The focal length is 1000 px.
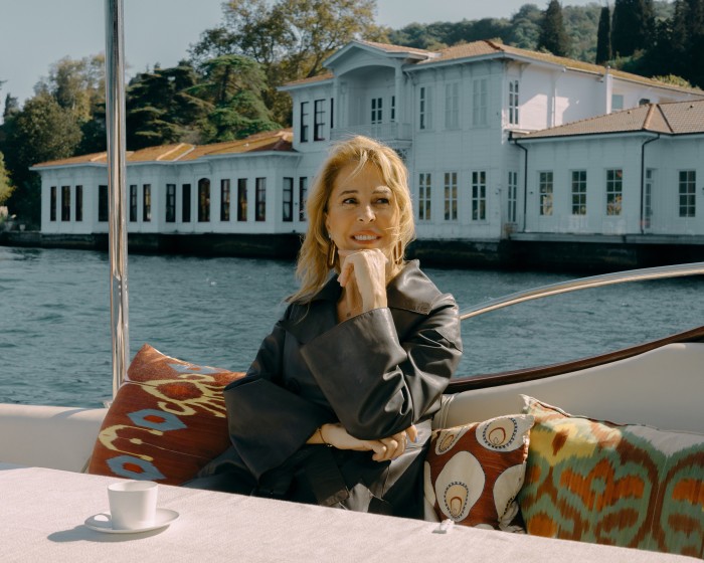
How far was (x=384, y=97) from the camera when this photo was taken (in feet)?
82.6

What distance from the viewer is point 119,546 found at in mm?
962

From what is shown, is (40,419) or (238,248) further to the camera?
(238,248)

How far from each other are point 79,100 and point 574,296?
122 ft

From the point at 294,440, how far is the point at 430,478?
0.71 feet

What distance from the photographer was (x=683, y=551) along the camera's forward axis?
1.27 metres

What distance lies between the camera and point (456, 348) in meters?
1.55

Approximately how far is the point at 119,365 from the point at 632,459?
3.82 feet

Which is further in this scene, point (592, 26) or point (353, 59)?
point (592, 26)

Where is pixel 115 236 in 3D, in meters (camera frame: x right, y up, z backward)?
(-0.49, 0.09, -2.07)

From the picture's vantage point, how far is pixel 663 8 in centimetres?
5700

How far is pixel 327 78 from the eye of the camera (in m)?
26.2

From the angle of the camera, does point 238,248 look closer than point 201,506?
No

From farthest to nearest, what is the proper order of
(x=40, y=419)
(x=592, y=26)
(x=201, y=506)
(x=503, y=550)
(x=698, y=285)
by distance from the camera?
(x=592, y=26), (x=698, y=285), (x=40, y=419), (x=201, y=506), (x=503, y=550)

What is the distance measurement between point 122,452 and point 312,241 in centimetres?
49

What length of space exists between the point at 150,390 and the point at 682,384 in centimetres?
91

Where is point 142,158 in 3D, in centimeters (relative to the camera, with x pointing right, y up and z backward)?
(-665, 391, -3178)

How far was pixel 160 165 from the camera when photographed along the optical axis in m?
31.2

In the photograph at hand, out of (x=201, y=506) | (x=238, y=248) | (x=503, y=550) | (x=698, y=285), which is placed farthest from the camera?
(x=238, y=248)

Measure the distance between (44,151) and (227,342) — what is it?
33.1m

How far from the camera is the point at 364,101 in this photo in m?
25.8

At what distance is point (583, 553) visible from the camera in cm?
91

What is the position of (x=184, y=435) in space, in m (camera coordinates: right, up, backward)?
(-0.29, -0.27, -1.72)
